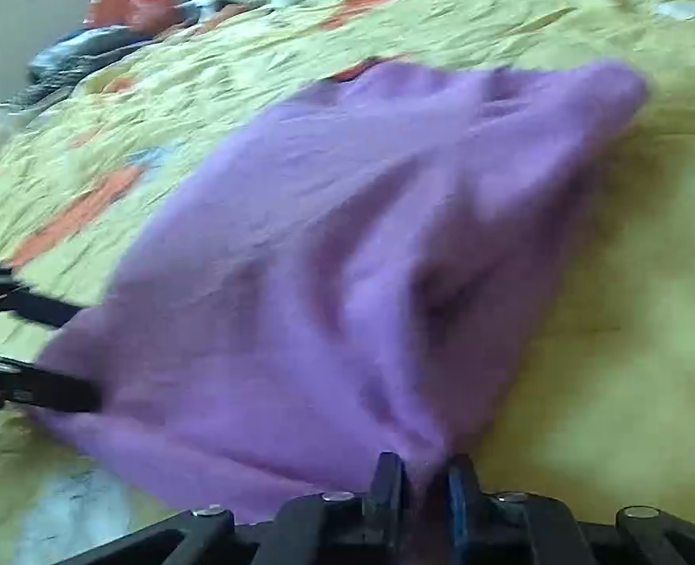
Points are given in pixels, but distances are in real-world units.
- straight-line distance the spot at pixel [662, 71] to the spot at pixel [83, 52]: 1478 mm
- straight-line distance the spot at pixel [491, 421] to the spot at pixel [561, 343]: 37 mm
- straight-line distance the spot at pixel [615, 552] to the spot at pixel [309, 536]: 46 mm
- the spot at pixel [444, 47] distance to camera: 468 mm
